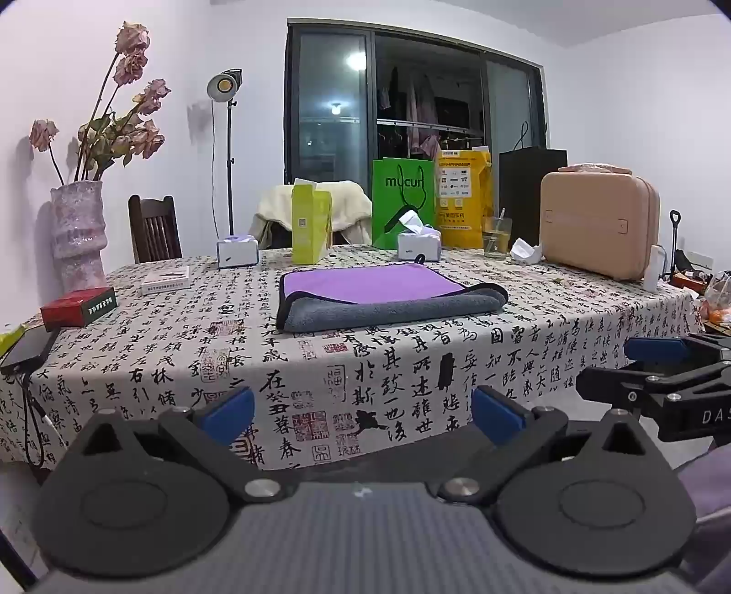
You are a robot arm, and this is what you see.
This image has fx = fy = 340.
1. The calligraphy-print cloth near 411,366 is how far from pixel 245,533? Tell me briefly.
Around 0.310 m.
2. Estimate how far from the lens the pink case near 599,224 is. Tell me briefly.
Roughly 0.617 m.
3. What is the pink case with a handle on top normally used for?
It is normally used for storing and carrying belongings, such as when travelling.
4. What distance is there between the yellow-green carton near 311,224 and the green bag near 402,201? Tell me briefly.
That's roughly 0.339 m.
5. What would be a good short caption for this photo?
Robot gripper facing a cluttered table
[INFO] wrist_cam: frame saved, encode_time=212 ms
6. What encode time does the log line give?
212 ms
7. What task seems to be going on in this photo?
The robot may be about to fold or roll up the purple and grey cloth, which is already partly turned over.
